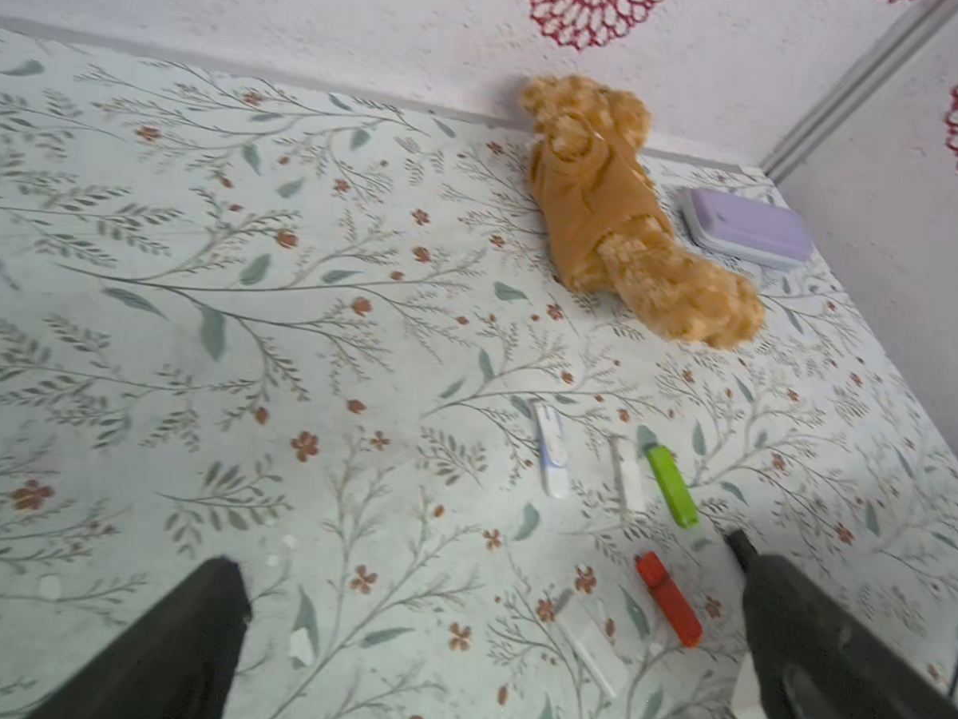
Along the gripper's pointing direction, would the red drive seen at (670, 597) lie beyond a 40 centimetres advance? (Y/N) N
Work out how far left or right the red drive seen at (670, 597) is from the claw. 4.5 inches to the right
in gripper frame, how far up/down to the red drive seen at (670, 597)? 10.6 inches down
